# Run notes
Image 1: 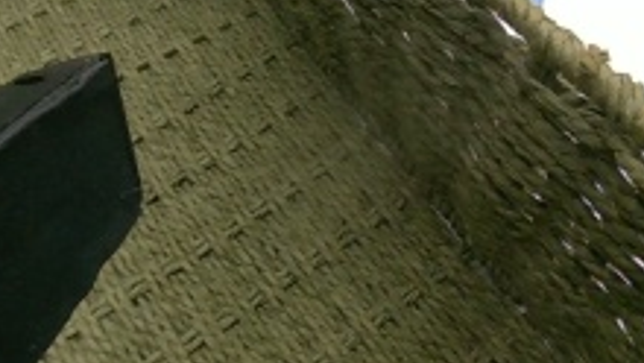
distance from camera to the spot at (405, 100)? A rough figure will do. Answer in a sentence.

The depth is 17 cm.

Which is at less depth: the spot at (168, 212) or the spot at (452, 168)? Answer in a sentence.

The spot at (452, 168) is closest.

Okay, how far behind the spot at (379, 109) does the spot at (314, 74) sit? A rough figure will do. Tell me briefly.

Around 3 cm deeper.

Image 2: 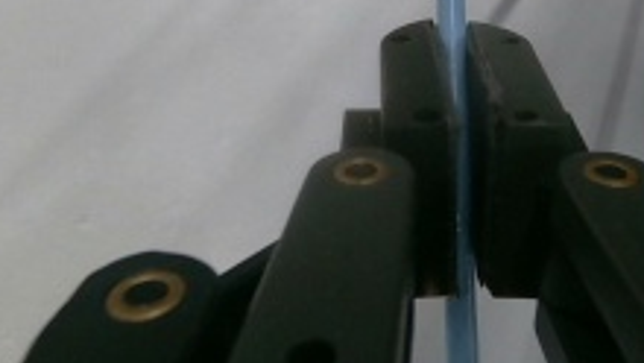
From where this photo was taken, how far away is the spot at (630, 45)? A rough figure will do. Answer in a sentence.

The depth is 19 cm.

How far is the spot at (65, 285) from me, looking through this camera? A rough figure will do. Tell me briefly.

Estimated at 15 cm.

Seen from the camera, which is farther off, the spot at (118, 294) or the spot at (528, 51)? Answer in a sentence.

The spot at (528, 51) sits farther back.

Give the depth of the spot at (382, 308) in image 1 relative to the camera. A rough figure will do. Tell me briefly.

20 cm, roughly.

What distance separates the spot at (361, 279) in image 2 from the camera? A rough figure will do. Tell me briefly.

Roughly 6 cm from the viewpoint.

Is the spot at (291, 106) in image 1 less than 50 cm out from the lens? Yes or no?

Yes

